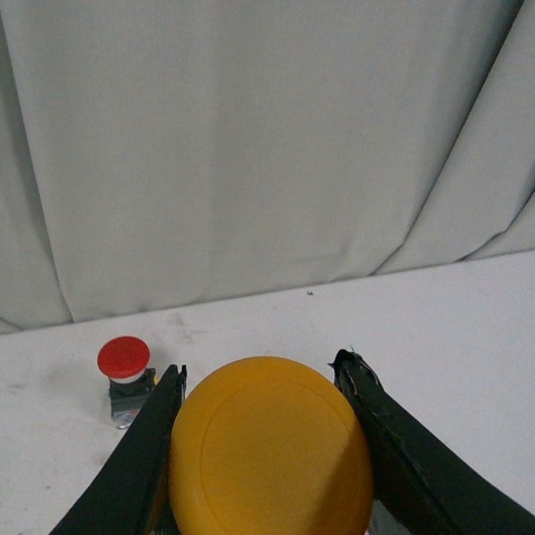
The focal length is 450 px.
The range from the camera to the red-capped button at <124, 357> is 328 millimetres.
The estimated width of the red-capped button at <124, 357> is 37 millimetres.
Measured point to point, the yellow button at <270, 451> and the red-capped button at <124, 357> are 265 millimetres apart.
